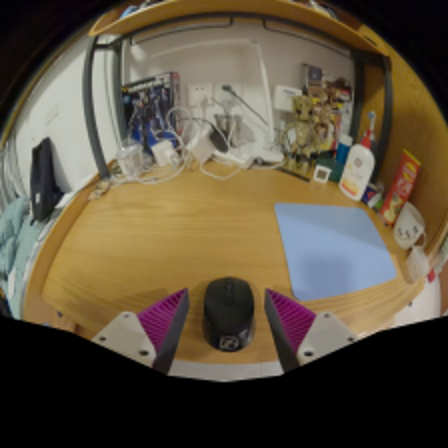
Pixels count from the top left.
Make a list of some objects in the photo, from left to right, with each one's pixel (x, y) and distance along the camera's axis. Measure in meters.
- blue model kit box: [147, 105], 0.420 m
- white power adapter: [165, 153], 0.482 m
- white power strip: [233, 155], 0.465 m
- gold mechanical model: [301, 151], 0.452 m
- blue mouse pad: [331, 251], 0.268 m
- blue bottle: [345, 145], 0.437 m
- white lotion bottle: [359, 167], 0.320 m

